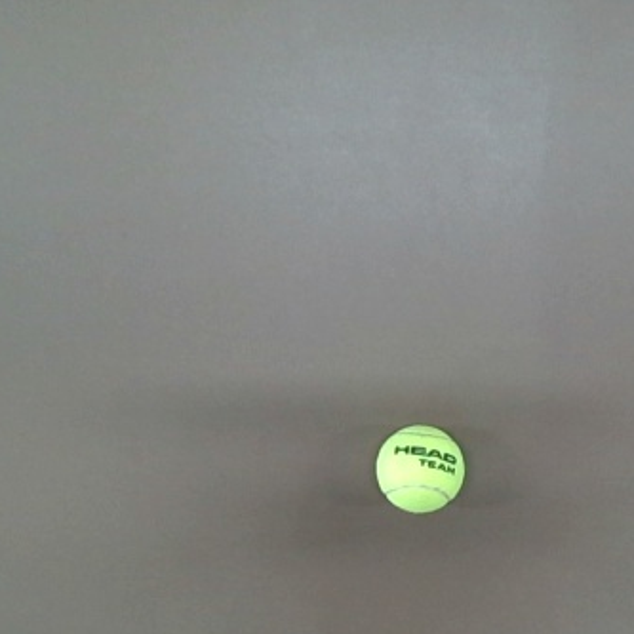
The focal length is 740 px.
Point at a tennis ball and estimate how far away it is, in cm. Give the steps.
Location: (419, 461)
Edges: (388, 437), (450, 499)
Size in the image = sqrt((450 - 388)^2 + (499 - 437)^2) = 88 px
True size ≈ 6.5 cm
Depth = focal length * true size / size in the image = 740 * 6.5 / 88 = 54.7 cm
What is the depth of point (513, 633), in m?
0.619
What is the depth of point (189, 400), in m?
0.583
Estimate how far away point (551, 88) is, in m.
0.536
